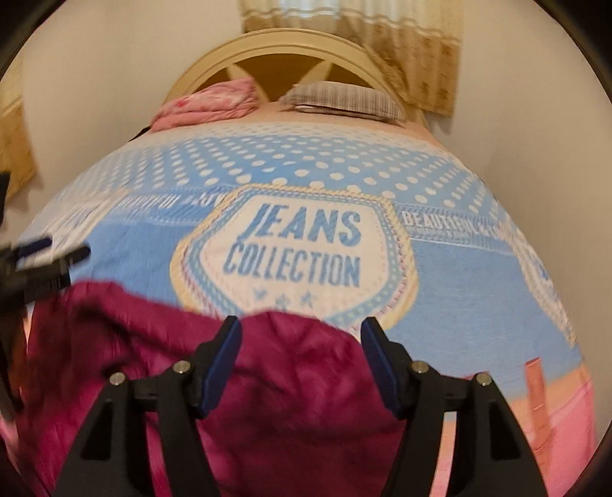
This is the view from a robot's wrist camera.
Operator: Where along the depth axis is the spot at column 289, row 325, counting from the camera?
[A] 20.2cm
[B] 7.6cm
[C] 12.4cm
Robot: [A] 20.2cm
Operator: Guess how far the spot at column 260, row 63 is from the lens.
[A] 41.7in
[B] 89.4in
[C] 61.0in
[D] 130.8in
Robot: [A] 41.7in
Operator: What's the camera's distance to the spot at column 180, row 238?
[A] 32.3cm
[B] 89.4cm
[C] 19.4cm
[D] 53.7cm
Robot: [A] 32.3cm
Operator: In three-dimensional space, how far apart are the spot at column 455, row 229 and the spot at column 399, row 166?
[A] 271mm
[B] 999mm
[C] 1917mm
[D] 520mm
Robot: [A] 271mm
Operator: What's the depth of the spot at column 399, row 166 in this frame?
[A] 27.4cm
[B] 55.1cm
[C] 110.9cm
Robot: [B] 55.1cm
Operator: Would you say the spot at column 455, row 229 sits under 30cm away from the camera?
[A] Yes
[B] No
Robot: [B] No
